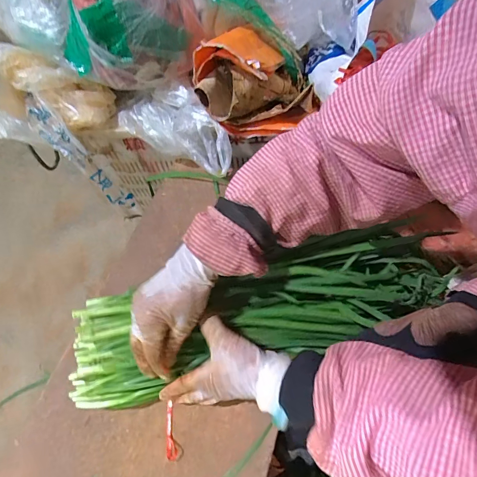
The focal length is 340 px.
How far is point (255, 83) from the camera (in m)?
0.435
